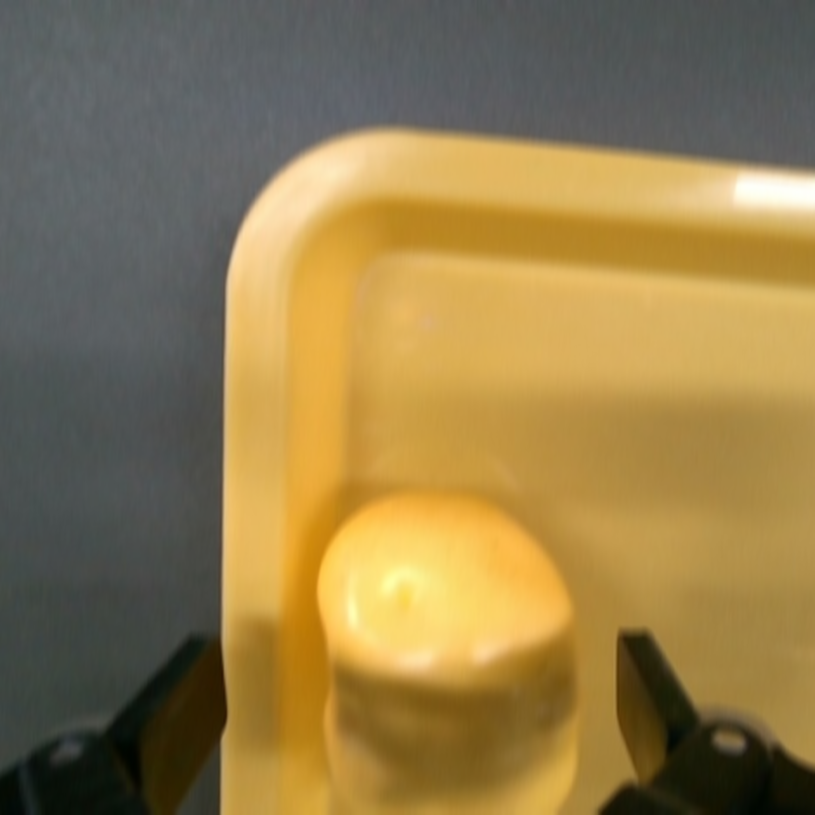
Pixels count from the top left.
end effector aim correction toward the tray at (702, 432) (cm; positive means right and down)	(+7.8, -5.7)
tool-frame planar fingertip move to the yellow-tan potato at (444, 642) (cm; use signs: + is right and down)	(+0.6, -1.6)
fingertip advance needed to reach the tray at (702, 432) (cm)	3.1
